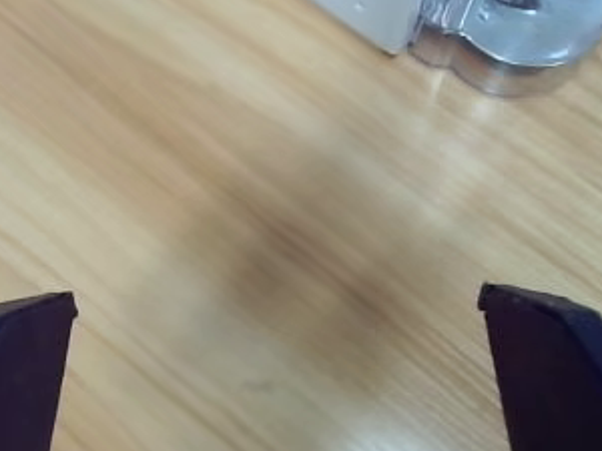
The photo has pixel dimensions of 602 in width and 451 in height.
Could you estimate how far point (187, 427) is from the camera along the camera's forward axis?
24.3 centimetres

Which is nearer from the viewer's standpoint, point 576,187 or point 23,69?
point 576,187

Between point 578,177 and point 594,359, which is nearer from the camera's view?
point 594,359

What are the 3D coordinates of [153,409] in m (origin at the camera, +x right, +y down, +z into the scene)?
(-0.063, 0.079, 0.245)

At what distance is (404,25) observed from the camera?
0.863 ft

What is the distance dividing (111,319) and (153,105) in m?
0.10

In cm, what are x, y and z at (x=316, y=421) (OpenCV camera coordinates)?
(0.7, 8.2, 24.2)

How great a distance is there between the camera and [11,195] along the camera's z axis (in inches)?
10.72

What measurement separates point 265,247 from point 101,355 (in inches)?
3.41

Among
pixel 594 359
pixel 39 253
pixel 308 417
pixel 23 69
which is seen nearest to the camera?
pixel 594 359

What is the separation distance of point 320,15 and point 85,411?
0.681ft

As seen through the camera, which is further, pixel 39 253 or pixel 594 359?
pixel 39 253

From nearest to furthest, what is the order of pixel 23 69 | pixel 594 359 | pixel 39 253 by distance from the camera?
1. pixel 594 359
2. pixel 39 253
3. pixel 23 69

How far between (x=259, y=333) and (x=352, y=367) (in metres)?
0.04

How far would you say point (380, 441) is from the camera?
0.787 feet

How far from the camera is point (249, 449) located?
0.24 meters

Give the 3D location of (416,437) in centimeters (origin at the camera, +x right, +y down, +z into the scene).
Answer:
(4.8, 8.8, 24.0)

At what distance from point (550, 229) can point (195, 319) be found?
0.16 meters

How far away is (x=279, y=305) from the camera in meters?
0.26

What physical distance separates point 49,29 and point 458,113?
19.4 centimetres

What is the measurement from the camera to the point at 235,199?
26.9cm

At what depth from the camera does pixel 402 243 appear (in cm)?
26.2

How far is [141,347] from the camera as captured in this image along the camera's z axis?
0.25 m
